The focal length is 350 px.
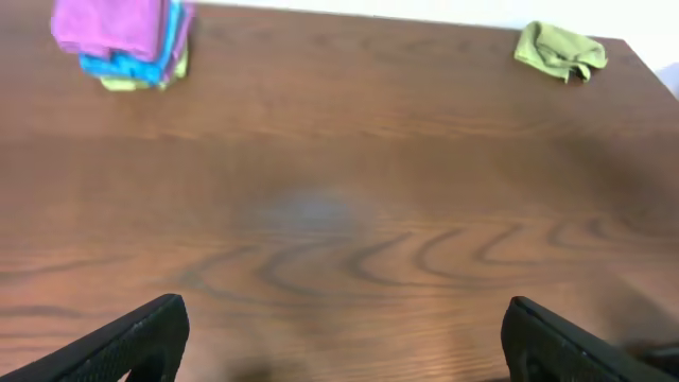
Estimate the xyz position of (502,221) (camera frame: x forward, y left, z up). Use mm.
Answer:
(543, -255, -46)

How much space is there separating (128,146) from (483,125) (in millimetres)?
597

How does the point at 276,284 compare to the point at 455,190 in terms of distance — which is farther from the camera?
the point at 455,190

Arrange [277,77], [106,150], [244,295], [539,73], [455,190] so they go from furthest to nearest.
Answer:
[539,73] > [277,77] > [455,190] > [106,150] > [244,295]

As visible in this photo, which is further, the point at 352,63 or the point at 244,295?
the point at 352,63

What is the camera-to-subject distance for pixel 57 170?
0.450 metres

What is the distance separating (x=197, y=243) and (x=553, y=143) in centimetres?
65.3

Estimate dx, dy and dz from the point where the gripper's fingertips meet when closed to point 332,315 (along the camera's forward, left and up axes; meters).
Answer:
(0.326, 0.010, -0.118)

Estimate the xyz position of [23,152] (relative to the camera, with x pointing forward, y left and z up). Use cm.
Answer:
(45.4, 42.3, 5.3)

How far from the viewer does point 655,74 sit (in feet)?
2.871

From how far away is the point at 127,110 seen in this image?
1.701ft

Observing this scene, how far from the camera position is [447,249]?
49.8cm

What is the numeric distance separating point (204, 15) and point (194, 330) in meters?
0.582

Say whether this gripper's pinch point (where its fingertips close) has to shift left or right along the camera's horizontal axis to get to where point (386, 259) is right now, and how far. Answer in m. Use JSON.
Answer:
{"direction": "right", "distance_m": 0.063}

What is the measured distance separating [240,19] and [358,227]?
491 mm

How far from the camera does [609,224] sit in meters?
0.582

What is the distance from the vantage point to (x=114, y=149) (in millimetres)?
482

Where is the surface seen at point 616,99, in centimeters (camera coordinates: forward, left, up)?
(78.4, -63.5, 21.4)

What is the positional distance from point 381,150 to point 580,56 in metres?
0.576

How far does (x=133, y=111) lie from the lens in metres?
0.519

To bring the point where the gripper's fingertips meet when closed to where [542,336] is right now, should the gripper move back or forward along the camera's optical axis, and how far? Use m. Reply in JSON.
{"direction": "back", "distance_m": 0.018}

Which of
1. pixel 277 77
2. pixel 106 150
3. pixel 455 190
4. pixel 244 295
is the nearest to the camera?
pixel 244 295

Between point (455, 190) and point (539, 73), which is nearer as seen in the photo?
point (455, 190)

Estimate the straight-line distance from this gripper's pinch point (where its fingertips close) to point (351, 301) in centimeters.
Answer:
35.5

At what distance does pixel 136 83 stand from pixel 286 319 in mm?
427

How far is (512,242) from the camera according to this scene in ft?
1.725

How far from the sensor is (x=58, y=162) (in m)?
0.455
